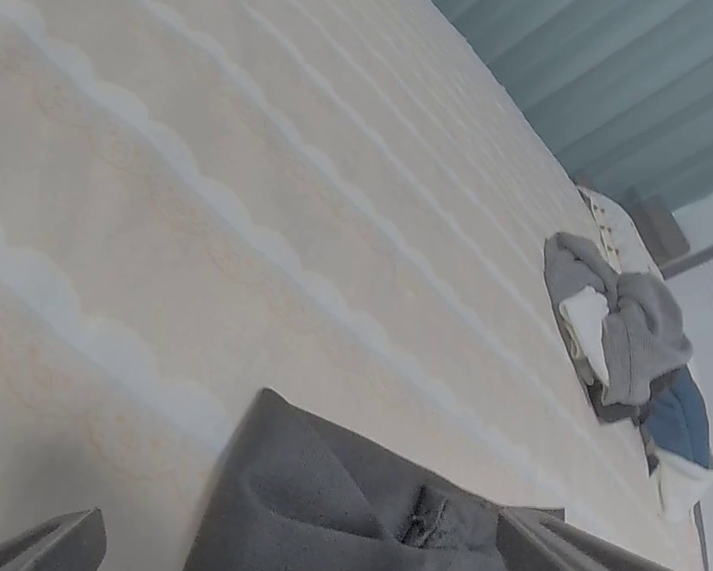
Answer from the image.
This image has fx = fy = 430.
Question: I'd like the distance from the camera to the point at 448,211. [meters] Just the number.
Answer: 0.330

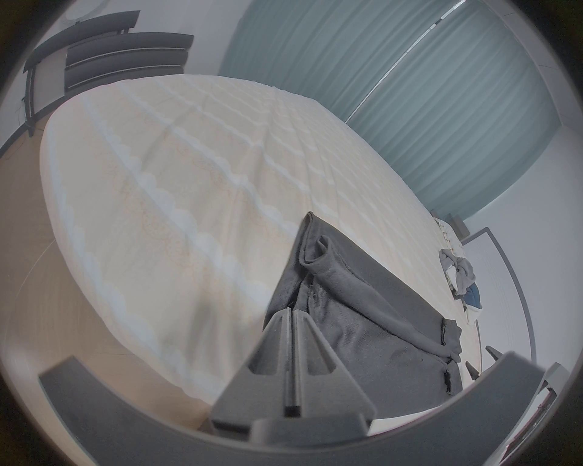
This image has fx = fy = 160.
Question: I'd like the distance from the camera to the point at 241,317. [meters] Just the number.
Answer: 0.099

